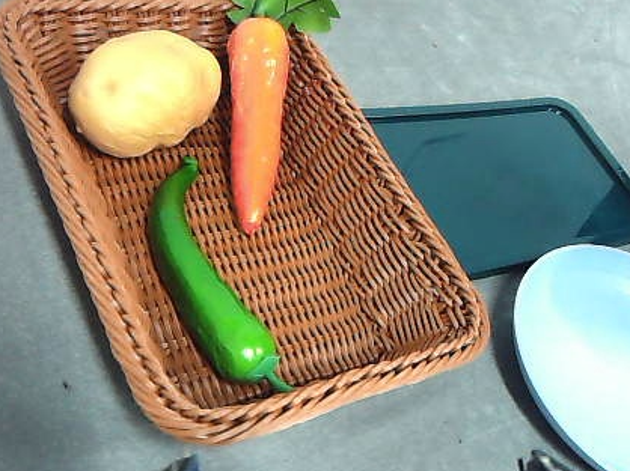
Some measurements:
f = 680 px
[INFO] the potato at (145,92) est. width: 3.6 inches
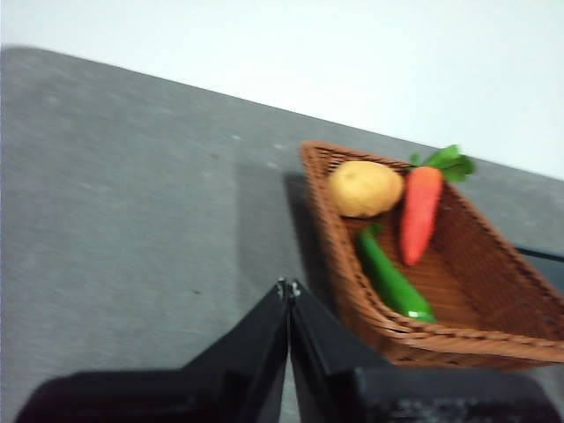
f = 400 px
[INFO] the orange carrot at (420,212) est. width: 1.3 inches
